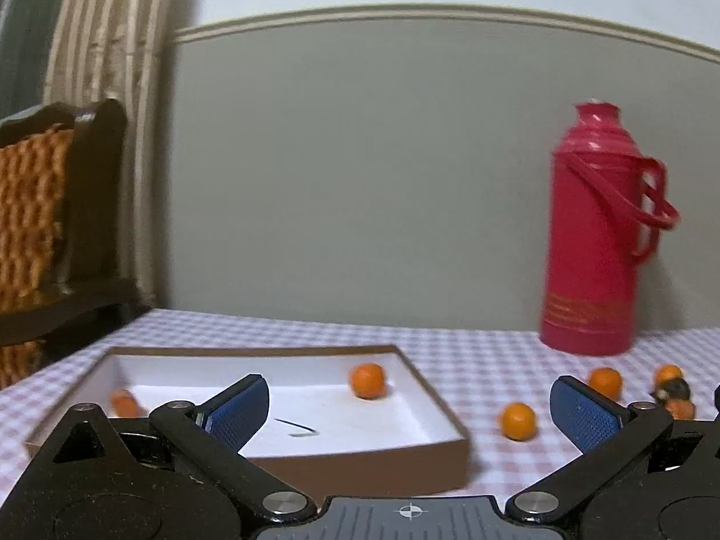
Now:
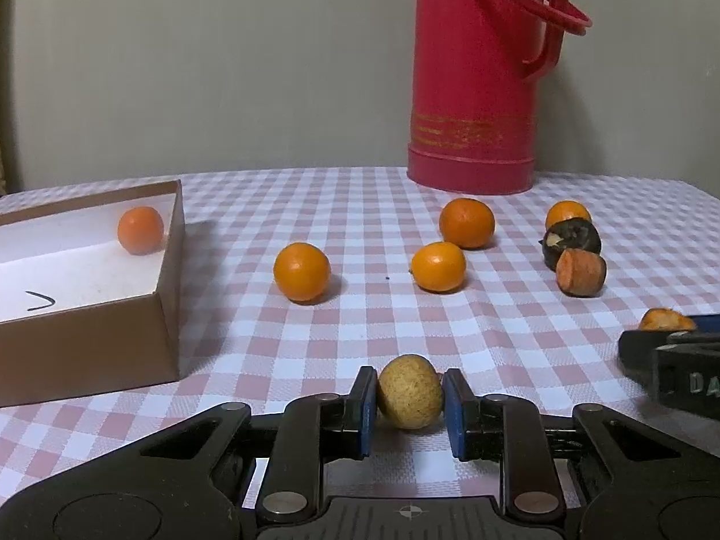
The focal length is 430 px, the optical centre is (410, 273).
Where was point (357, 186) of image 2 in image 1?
[508, 349]
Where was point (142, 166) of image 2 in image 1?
[303, 310]
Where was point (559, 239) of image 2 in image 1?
[665, 393]
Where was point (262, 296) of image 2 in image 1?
[490, 436]
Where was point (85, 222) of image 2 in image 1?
[312, 368]
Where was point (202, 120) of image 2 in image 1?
[364, 280]
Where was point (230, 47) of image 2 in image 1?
[392, 220]
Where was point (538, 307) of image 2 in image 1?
hidden
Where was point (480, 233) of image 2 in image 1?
[614, 391]
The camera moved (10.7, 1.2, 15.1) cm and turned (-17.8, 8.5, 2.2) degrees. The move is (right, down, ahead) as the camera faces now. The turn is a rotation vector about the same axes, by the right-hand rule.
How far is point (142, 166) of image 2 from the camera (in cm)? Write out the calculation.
In image 1: (303, 310)
Lens distortion: too large to triangulate
Depth by eye: about 54.5 cm
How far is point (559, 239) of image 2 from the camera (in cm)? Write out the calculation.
In image 1: (665, 393)
Lens distortion: too large to triangulate
Depth by eye: about 28.6 cm
